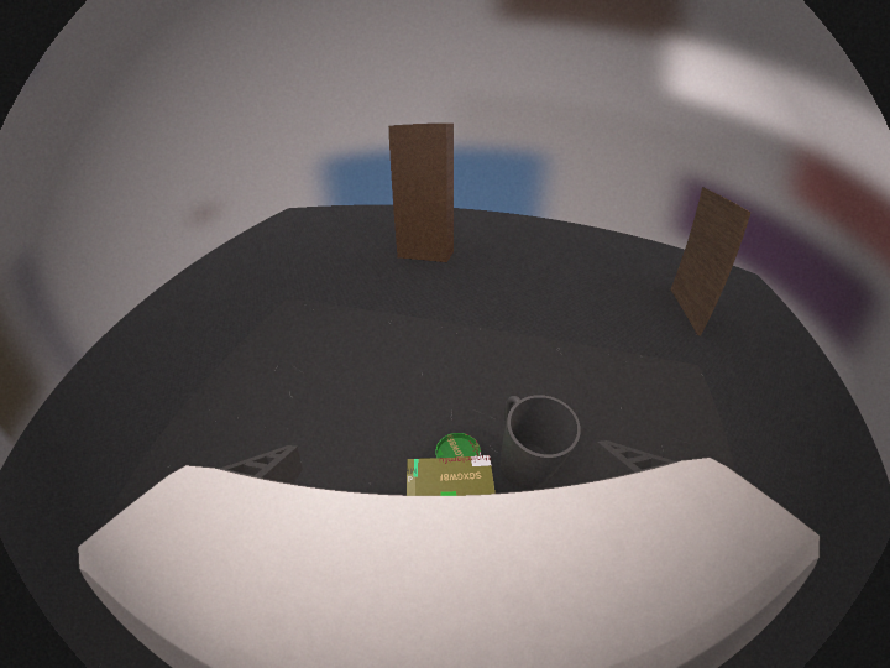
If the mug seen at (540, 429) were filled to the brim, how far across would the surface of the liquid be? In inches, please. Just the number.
3.4
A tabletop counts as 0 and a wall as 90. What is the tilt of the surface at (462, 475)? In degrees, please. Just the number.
0
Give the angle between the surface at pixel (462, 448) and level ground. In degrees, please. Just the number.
0
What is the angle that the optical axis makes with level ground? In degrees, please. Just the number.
39
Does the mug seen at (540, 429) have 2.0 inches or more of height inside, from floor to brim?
yes
